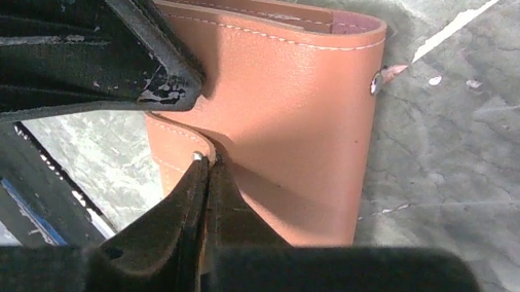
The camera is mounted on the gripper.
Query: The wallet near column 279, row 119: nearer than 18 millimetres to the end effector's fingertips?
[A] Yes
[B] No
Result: B
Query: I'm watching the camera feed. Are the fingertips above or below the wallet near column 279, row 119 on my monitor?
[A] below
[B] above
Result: A
